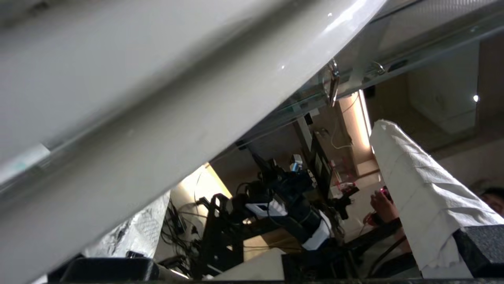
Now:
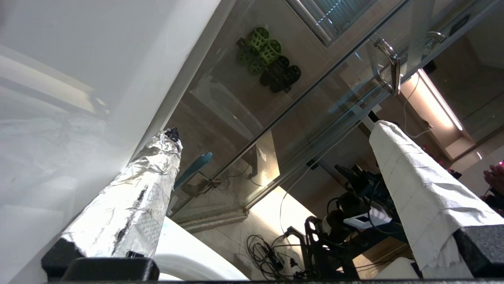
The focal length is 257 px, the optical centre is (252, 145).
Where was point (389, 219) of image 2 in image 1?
[285, 213]
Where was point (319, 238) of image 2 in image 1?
[220, 215]
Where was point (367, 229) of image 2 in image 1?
[265, 217]
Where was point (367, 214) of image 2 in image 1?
[267, 204]
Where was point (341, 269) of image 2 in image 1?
[230, 247]
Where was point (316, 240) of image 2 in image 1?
[217, 215]
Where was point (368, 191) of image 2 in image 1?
[274, 184]
